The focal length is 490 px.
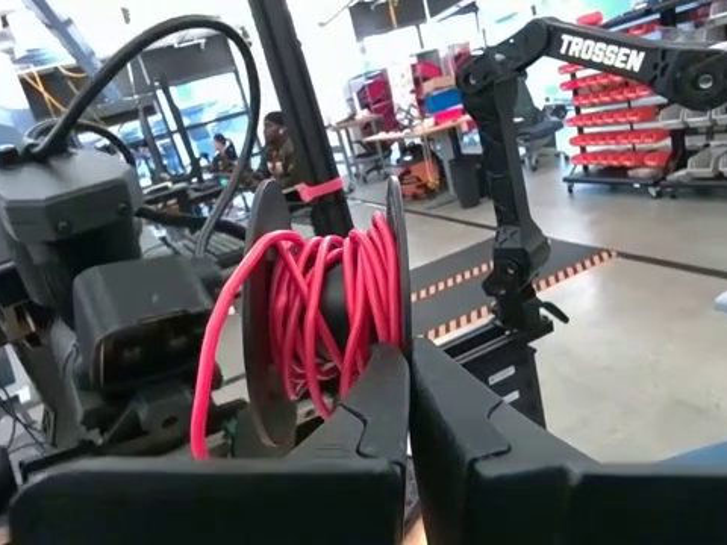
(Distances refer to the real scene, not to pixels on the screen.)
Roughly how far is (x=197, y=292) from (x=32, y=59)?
6032 millimetres

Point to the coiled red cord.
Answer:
[323,309]

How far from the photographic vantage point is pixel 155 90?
492.7 centimetres

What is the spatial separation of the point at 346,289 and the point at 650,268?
291.5 cm

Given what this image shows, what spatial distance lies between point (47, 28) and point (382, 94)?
134.04 inches

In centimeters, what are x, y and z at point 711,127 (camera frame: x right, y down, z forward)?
(230.5, -95.8, 322.8)

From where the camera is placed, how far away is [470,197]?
4827mm

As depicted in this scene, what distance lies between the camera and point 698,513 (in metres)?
0.035

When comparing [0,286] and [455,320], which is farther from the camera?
[455,320]

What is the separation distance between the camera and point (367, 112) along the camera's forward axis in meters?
5.703

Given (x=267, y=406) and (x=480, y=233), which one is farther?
(x=480, y=233)

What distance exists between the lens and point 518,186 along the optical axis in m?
0.692

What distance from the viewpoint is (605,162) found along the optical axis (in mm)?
3938

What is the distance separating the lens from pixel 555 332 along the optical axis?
7.456 feet

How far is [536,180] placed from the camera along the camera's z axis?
5.084m

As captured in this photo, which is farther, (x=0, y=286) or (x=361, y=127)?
(x=361, y=127)

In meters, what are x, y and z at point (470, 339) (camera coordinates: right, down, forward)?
(0.167, 0.106, 0.768)

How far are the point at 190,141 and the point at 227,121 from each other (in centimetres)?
47.1
